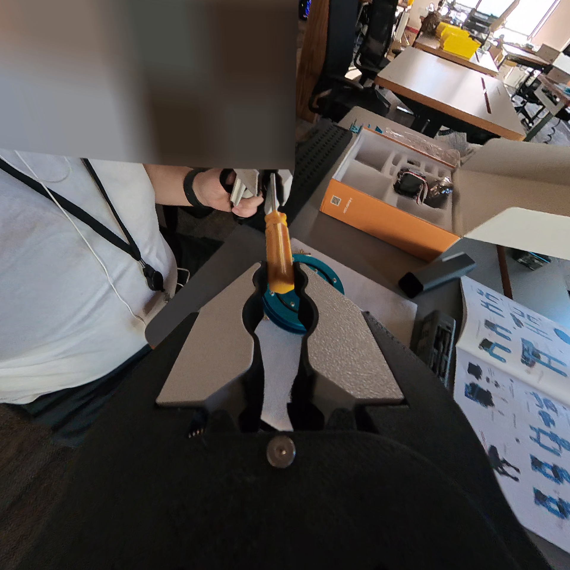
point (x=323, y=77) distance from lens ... 163.5 centimeters
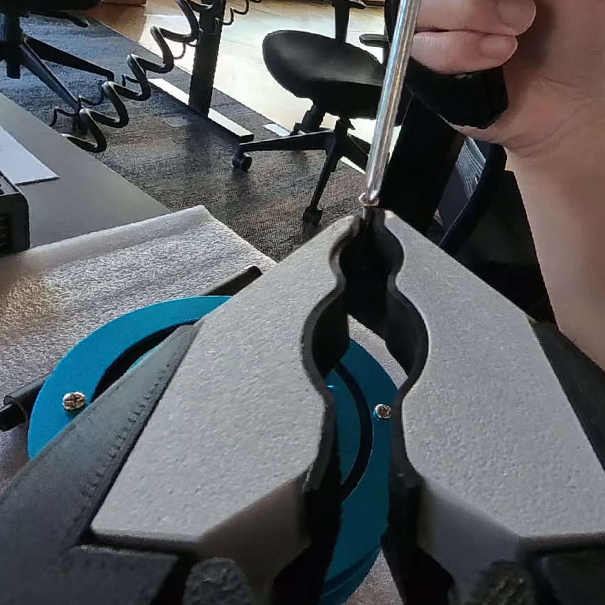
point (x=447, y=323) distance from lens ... 9.4 centimeters
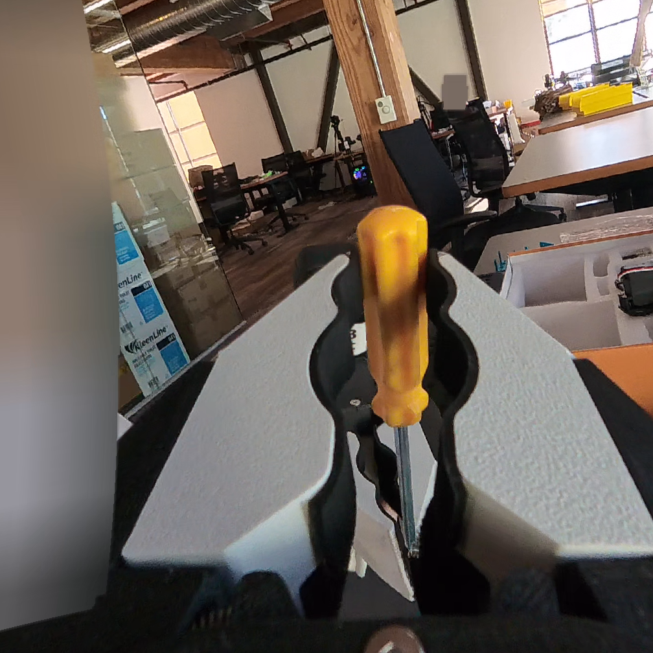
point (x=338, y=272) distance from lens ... 12.0 centimeters
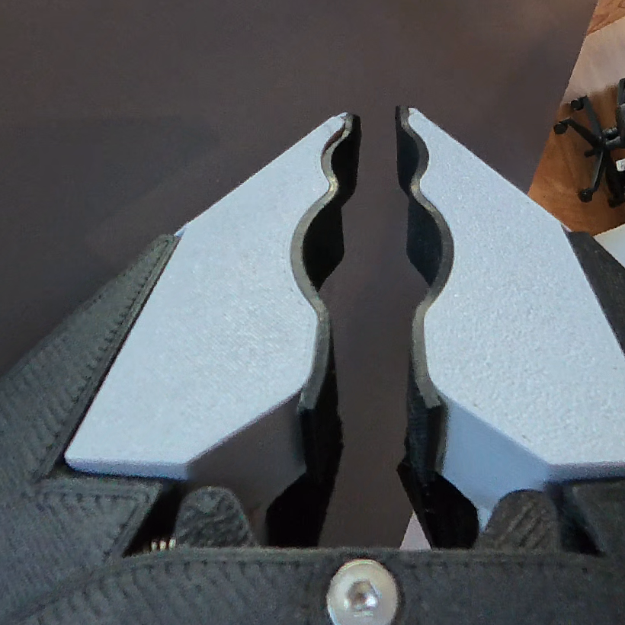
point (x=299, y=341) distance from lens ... 8.1 centimeters
